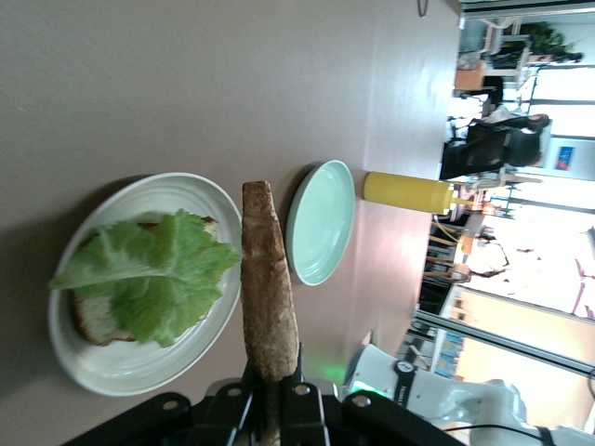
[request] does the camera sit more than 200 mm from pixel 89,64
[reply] yes
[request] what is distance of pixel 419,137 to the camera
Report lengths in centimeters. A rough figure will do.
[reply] ~107 cm
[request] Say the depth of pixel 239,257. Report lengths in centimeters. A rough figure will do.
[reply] ~39 cm
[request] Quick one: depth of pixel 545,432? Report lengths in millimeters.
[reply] ~745 mm
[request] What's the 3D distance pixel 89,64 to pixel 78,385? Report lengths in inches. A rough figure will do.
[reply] ~10 in
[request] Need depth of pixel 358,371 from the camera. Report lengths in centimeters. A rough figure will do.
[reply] ~92 cm
